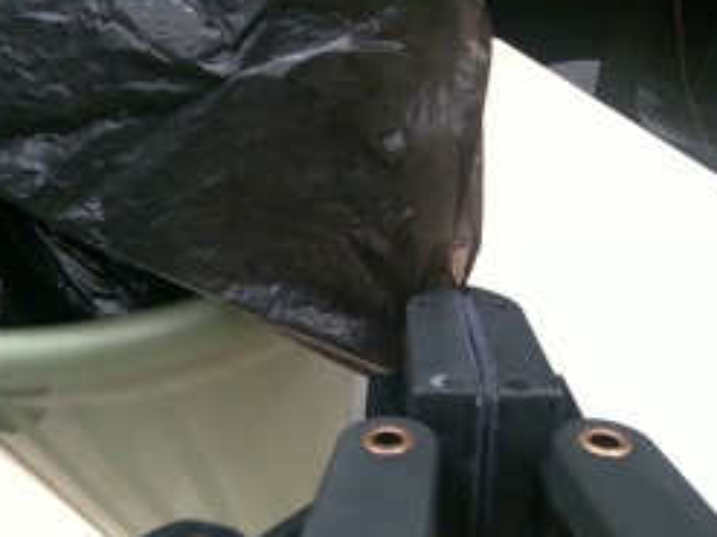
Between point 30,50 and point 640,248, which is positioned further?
point 640,248

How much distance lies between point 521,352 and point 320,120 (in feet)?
0.157

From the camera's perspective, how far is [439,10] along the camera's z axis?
104 millimetres

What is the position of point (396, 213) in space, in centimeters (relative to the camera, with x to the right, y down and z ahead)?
(0.7, -1.0, 11.6)

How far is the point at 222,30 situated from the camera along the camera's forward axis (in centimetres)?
10.3

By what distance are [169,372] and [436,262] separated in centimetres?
6.8

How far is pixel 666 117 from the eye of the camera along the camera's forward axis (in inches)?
64.83

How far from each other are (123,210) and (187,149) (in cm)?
1.4

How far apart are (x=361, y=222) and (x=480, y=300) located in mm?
26

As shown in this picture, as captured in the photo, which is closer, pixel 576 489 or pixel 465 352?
pixel 576 489

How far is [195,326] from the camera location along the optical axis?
0.144 metres

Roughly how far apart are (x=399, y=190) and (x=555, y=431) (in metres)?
0.054

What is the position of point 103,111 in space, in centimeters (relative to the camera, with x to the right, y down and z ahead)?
(-4.1, -2.5, 10.5)

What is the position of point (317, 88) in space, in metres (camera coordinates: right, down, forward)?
(-0.006, -0.028, 0.099)

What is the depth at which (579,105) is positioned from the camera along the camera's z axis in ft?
1.937

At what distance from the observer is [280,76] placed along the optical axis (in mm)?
98

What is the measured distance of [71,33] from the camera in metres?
0.106

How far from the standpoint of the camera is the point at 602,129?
0.559 metres

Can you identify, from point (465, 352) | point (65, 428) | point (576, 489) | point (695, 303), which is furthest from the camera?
point (695, 303)

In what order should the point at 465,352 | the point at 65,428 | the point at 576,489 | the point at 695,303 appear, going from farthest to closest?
the point at 695,303 → the point at 65,428 → the point at 465,352 → the point at 576,489

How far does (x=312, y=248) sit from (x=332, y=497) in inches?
2.29

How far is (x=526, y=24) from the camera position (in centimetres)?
156.6

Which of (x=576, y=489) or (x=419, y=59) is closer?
(x=576, y=489)
